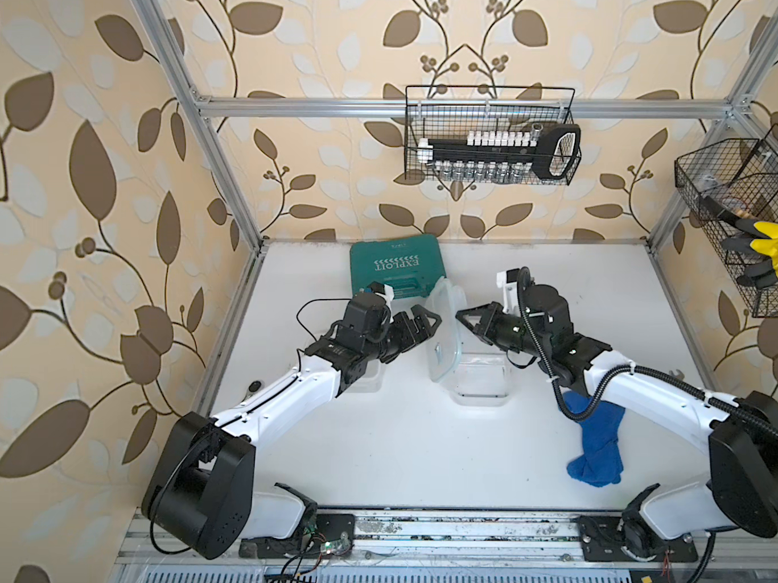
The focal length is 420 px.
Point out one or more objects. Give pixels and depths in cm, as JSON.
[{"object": "black socket set holder", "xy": [485, 157], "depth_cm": 86.6}]
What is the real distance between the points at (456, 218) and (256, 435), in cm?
87.5
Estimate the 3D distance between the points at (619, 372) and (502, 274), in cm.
29.0
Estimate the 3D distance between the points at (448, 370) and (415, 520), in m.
0.281
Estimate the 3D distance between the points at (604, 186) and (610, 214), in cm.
10.8
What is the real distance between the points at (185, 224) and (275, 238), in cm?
34.3
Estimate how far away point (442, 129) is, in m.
0.960
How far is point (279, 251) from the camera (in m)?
1.218
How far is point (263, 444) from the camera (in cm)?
46.6
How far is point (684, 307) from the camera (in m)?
1.145
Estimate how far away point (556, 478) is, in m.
0.821
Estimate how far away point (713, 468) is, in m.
0.453
